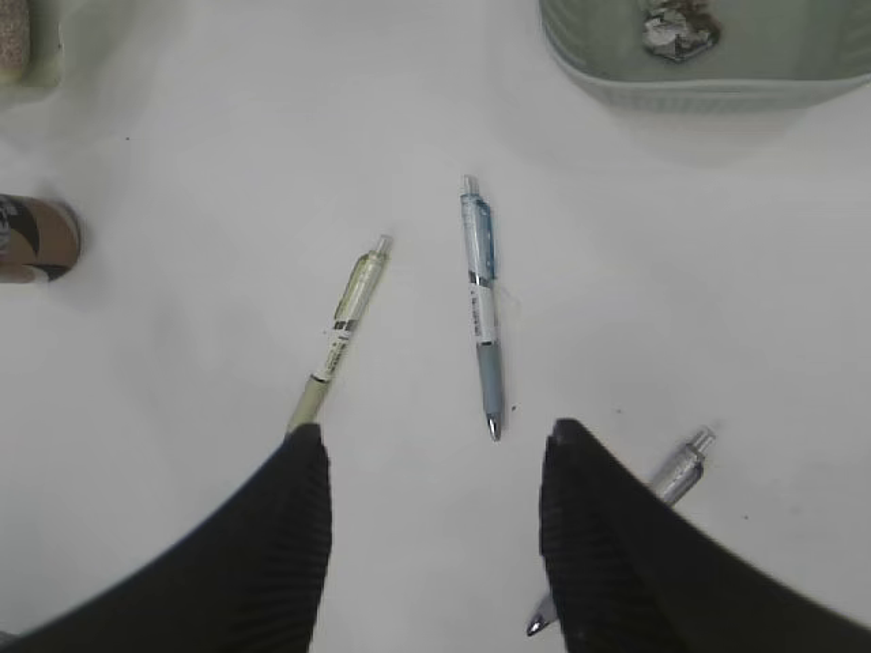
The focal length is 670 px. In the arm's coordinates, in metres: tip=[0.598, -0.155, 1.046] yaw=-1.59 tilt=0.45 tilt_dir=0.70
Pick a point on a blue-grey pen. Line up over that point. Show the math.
Blue-grey pen: pixel (477, 211)
Spot straight below the gripper: (566, 306)
Gap right in the image ≈ -0.050 m
Gap up in the image ≈ 0.052 m
Image right, in the arm's axes = (cos(yaw), sin(yaw)) = (cos(-1.59), sin(-1.59)) = (-0.019, -1.000)
Image up, in the arm's axes = (-sin(yaw), cos(yaw)) = (1.000, -0.019)
Move = gap right · image right + gap up · image up = -0.050 · (-0.019, -1.000) + 0.052 · (1.000, -0.019) = (0.053, 0.049) m
Target = tip + move = (0.598, -0.155) + (0.053, 0.049) = (0.651, -0.106) m
Distance to move = √(0.053² + 0.049²) = 0.072 m
Lined up to begin with (within 0.02 m)? 0.072 ≥ 0.02, so no
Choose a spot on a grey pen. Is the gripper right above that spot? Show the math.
Grey pen: pixel (682, 472)
Spot straight below the gripper: (566, 306)
Gap right in the image ≈ 0.061 m
Gap up in the image ≈ -0.083 m
Image right, in the arm's axes = (cos(yaw), sin(yaw)) = (cos(-1.59), sin(-1.59)) = (-0.019, -1.000)
Image up, in the arm's axes = (-sin(yaw), cos(yaw)) = (1.000, -0.019)
Move = gap right · image right + gap up · image up = 0.061 · (-0.019, -1.000) + (-0.083) · (1.000, -0.019) = (-0.084, -0.059) m
Target = tip + move = (0.598, -0.155) + (-0.084, -0.059) = (0.514, -0.214) m
Distance to move = √((-0.084)² + (-0.059)²) = 0.103 m
Lined up (within 0.02 m)? 0.103 ≥ 0.02, so no
